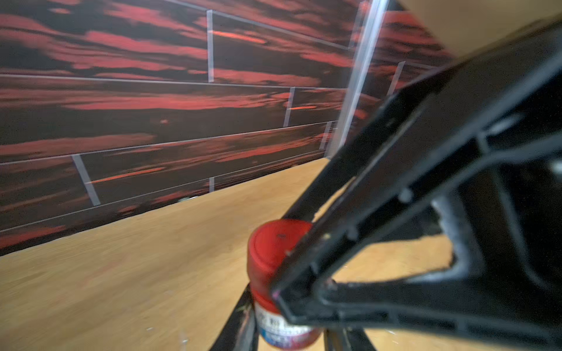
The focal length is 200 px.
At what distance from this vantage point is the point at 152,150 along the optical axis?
15.18 inches

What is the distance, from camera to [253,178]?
2.021 ft

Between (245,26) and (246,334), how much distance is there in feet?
1.501

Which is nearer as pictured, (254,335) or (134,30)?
(254,335)

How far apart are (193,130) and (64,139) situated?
0.187 m

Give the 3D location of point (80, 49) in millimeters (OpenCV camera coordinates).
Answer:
(-278, -161, 263)

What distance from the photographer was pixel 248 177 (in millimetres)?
600

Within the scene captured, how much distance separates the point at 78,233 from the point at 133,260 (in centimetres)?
12.5

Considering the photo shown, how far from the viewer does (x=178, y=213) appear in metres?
0.442

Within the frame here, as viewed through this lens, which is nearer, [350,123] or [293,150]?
[293,150]

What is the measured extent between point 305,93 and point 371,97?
25.6 cm

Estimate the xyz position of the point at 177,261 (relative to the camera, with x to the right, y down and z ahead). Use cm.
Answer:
(-20.0, 14.2, 35.4)

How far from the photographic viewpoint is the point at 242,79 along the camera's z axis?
1.414 feet

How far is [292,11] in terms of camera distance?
0.428 m

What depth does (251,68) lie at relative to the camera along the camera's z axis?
0.431 meters

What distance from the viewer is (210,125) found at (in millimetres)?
436

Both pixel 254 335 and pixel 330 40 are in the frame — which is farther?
pixel 330 40

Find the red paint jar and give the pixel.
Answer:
(281, 324)
